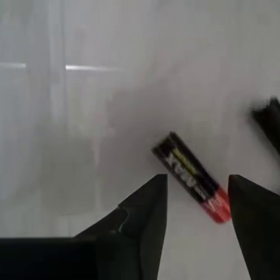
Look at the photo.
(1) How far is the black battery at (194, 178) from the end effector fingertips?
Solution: 6 millimetres
